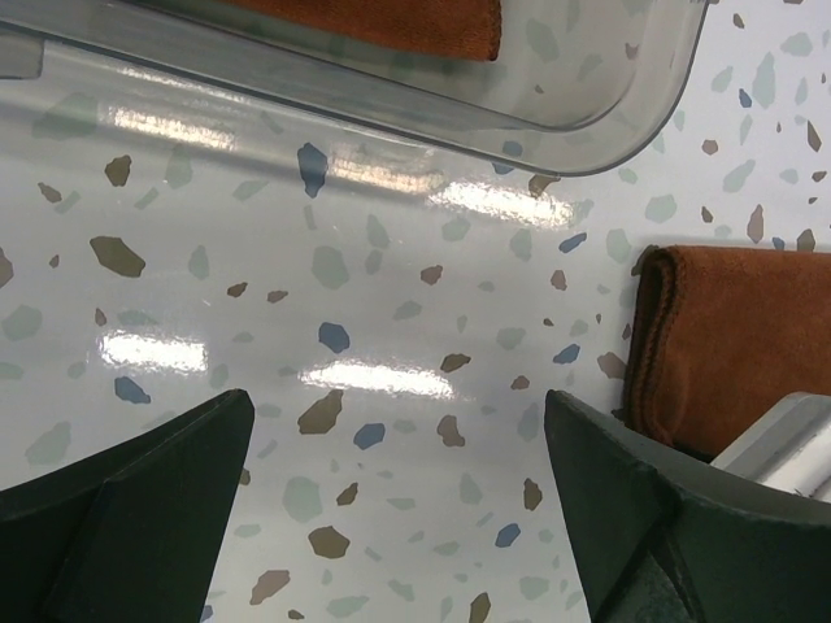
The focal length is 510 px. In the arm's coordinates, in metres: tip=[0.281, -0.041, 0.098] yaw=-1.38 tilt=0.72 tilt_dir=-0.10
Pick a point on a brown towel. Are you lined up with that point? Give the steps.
Brown towel: pixel (731, 336)
Spot straight below the gripper: (356, 339)
Gap right in the image ≈ 0.202 m
Gap up in the image ≈ -0.005 m
Image right, in the arm's axes = (cos(yaw), sin(yaw)) = (cos(-1.38), sin(-1.38)) = (0.190, -0.982)
Image up, in the arm's axes = (-sin(yaw), cos(yaw)) = (0.982, 0.190)
Move = gap right × image right + gap up × image up = 0.202 × (0.190, -0.982) + (-0.005) × (0.982, 0.190) = (0.033, -0.199) m
Goal = tip + move = (0.281, -0.041) + (0.033, -0.199) = (0.314, -0.240) m
Length of the move = √(0.033² + (-0.199)²) = 0.202 m
Lined up (within 0.02 m)? 0.202 ≥ 0.02, so no
